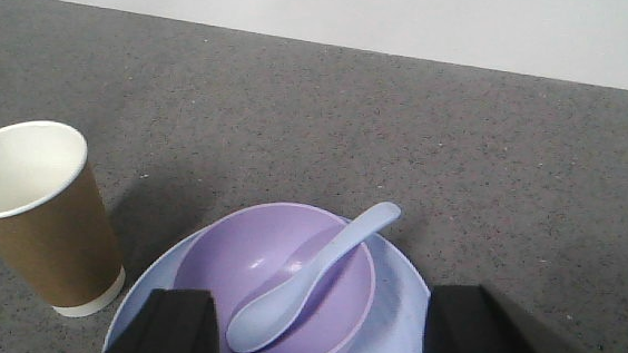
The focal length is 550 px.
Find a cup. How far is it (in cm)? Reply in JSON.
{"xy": [33, 205], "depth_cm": 32.8}
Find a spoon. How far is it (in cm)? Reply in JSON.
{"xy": [261, 320], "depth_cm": 39.1}
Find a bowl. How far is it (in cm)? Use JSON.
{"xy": [254, 247], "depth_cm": 42.2}
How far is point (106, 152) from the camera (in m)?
0.556
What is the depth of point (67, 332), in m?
0.410
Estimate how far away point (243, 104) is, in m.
0.601
